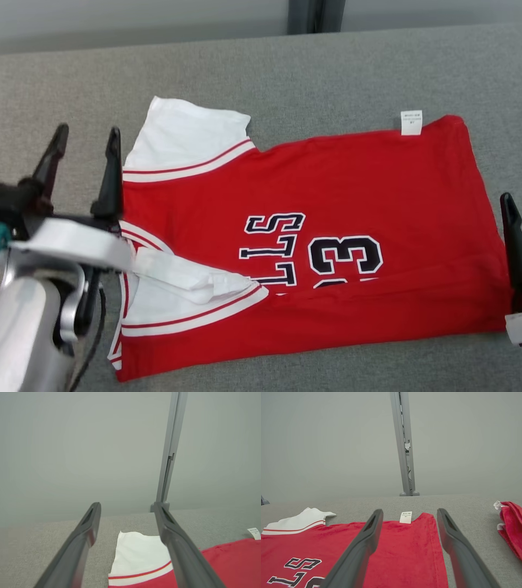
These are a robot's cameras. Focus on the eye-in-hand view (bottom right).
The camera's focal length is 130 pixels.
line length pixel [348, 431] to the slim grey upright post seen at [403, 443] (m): 0.27
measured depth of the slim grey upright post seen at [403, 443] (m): 0.65
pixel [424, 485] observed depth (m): 0.71
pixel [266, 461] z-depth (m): 0.84
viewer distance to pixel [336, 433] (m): 0.70
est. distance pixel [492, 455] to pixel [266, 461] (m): 1.20
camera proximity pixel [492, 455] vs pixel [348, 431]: pixel [492, 455]
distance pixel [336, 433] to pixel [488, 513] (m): 0.72
